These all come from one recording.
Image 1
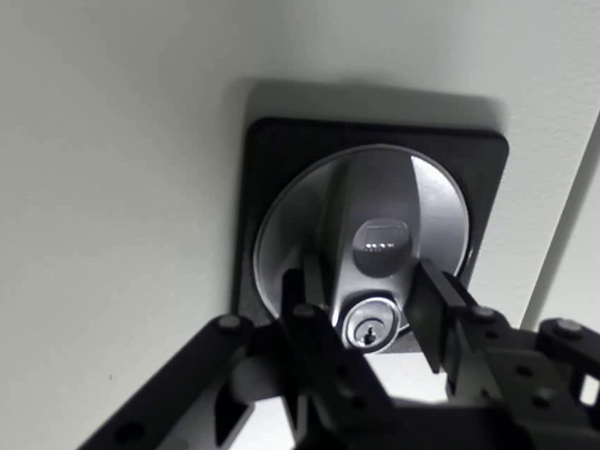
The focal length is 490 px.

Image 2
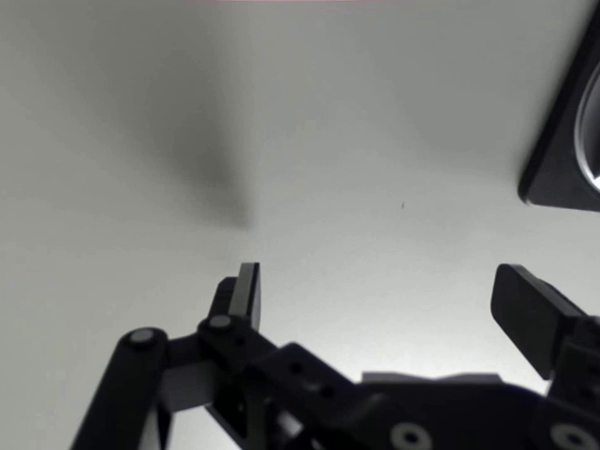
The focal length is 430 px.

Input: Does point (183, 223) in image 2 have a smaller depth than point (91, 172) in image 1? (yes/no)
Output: No.
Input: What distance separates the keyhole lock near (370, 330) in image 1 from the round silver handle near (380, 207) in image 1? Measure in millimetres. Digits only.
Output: 42
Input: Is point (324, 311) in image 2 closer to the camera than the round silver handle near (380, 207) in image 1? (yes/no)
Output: No.
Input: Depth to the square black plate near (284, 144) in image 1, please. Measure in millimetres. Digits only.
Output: 148
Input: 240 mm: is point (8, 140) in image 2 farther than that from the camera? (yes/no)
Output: No.
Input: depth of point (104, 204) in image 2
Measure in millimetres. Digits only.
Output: 161
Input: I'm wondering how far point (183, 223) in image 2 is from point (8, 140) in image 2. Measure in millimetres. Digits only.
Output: 66
